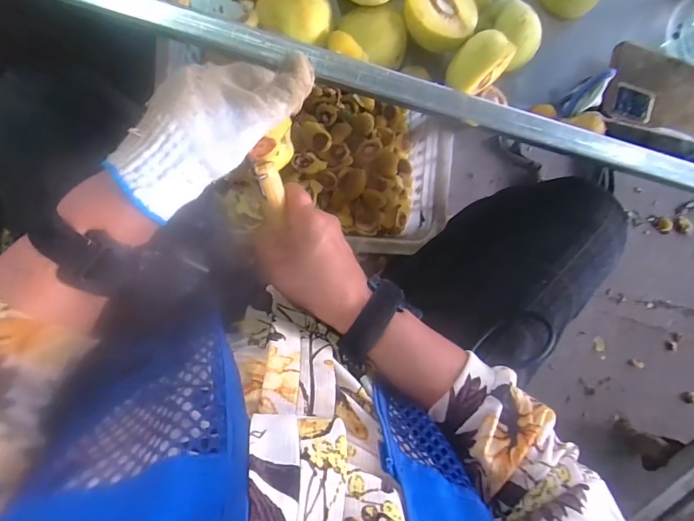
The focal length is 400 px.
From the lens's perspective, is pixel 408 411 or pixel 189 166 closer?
pixel 189 166

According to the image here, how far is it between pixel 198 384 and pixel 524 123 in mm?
316

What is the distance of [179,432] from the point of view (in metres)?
0.183

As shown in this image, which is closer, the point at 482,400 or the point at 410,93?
the point at 482,400

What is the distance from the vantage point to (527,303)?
0.386 metres

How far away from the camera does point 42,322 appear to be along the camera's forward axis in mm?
223

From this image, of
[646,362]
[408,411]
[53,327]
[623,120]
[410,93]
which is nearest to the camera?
[53,327]

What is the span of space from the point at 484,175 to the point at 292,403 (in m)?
0.689

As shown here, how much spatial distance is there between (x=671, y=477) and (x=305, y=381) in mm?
972

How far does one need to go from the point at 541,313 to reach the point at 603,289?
64.0 cm

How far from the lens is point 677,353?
3.223ft

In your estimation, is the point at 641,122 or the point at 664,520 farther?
the point at 664,520

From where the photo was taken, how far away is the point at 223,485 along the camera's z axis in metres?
0.163

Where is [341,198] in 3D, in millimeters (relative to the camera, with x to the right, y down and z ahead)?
(-9, -83, 533)

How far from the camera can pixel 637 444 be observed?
0.956 metres

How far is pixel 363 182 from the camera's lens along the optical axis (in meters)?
0.541

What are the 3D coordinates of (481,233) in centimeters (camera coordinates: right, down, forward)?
(14.5, -2.9, 43.3)

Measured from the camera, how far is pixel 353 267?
0.299m

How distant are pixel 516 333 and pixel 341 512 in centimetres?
27.7

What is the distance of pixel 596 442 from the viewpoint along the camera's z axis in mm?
927

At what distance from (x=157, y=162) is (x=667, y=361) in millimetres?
1209

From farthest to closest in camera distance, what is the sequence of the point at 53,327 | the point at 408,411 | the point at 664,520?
1. the point at 664,520
2. the point at 408,411
3. the point at 53,327

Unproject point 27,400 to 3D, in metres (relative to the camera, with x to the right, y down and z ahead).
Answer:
(-0.183, 0.080, 0.223)
